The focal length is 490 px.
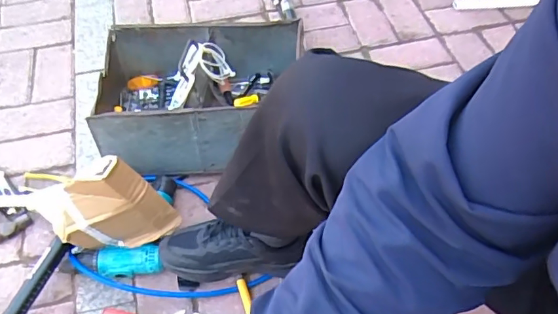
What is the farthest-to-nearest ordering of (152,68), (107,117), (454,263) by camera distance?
(152,68)
(107,117)
(454,263)

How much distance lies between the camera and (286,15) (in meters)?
1.252

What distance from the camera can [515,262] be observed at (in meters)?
0.356

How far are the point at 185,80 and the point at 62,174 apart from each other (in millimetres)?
332

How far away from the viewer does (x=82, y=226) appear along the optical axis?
2.506ft

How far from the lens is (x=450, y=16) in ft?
4.096

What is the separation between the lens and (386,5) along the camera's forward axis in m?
1.299

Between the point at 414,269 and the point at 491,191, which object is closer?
the point at 491,191

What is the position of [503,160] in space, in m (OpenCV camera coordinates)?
(0.138, 0.002, 0.306)

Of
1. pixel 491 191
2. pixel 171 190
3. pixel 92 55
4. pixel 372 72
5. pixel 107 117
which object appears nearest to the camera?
pixel 491 191

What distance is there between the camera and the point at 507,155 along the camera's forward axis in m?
0.303

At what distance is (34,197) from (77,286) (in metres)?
0.193

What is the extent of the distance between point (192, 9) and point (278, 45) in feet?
1.199

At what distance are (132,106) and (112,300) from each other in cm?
42.3

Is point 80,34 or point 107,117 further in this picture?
point 80,34

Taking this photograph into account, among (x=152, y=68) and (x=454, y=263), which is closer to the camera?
(x=454, y=263)

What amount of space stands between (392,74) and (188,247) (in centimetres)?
49.8

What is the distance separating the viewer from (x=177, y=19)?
1.283 meters

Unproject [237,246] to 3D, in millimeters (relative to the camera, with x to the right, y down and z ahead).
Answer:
(-68, 146, 792)

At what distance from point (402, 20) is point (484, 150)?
101.8cm

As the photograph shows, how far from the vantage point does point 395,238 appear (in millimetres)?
364

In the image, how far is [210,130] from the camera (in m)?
0.872

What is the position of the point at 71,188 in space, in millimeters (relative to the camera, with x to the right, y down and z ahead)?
(-318, 49, 733)
